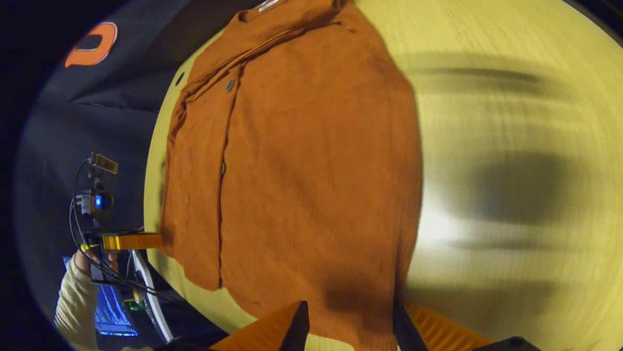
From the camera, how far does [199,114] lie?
339mm

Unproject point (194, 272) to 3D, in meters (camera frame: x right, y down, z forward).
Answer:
(-0.182, 0.152, 0.277)

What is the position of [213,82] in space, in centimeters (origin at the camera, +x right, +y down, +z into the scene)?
(-16.7, -17.8, 32.5)

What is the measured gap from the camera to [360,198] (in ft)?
0.495

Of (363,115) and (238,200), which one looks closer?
(363,115)

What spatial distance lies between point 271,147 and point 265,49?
0.172 metres

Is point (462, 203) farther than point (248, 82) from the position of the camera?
No

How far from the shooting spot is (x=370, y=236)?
141 mm

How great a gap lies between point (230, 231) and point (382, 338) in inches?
7.46

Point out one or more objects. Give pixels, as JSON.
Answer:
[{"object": "lit screen", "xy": [110, 311]}]

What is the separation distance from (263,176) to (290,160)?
0.113ft

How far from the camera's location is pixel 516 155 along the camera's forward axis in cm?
9.7

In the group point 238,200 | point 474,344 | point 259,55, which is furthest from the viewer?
point 259,55

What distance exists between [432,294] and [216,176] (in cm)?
25.3

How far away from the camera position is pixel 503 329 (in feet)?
0.236

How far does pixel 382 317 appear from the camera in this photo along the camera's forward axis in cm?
12.0

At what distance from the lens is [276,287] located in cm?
17.9

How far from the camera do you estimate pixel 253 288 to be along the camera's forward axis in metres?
0.196
